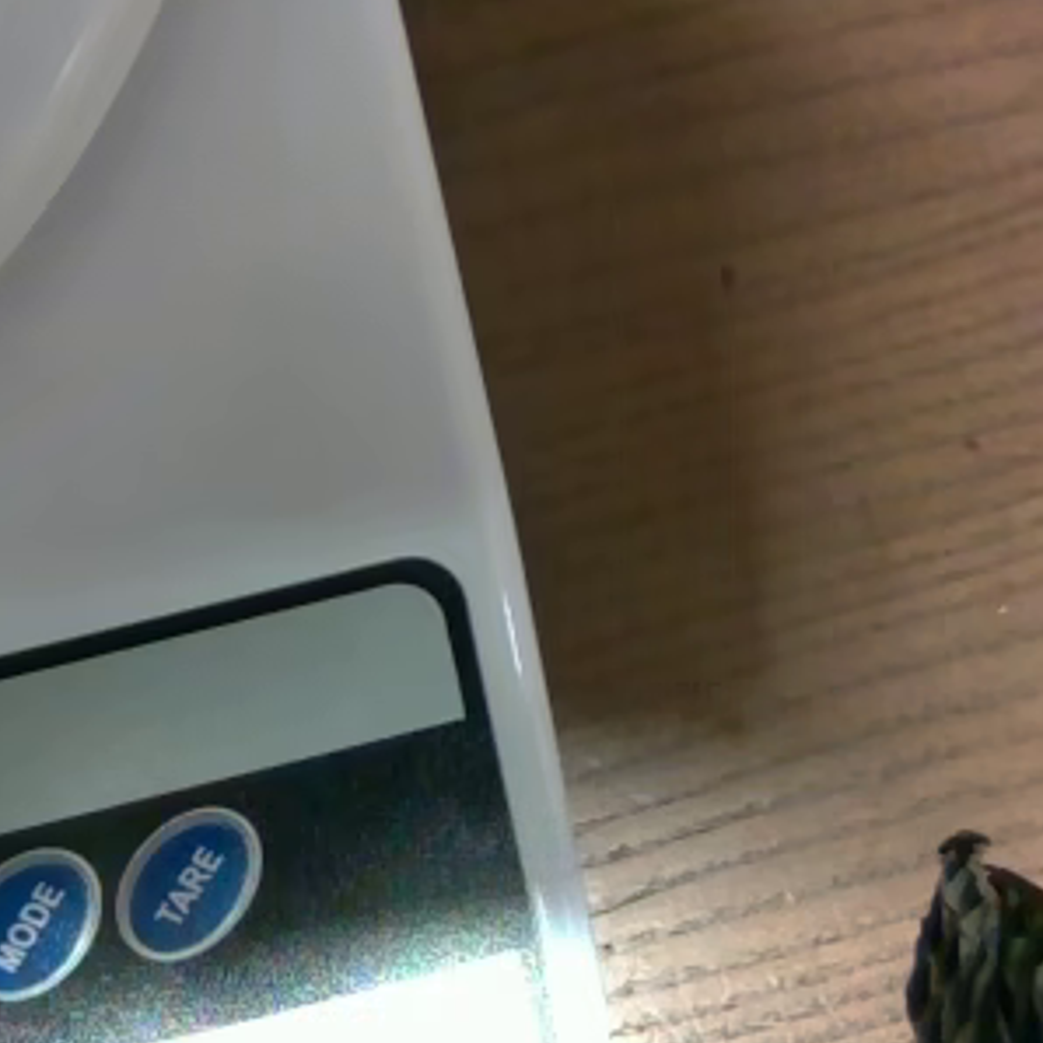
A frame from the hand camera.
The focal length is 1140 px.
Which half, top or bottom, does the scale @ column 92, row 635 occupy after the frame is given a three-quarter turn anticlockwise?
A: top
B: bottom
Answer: A
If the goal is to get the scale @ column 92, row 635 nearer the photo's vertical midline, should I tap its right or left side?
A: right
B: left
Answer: B
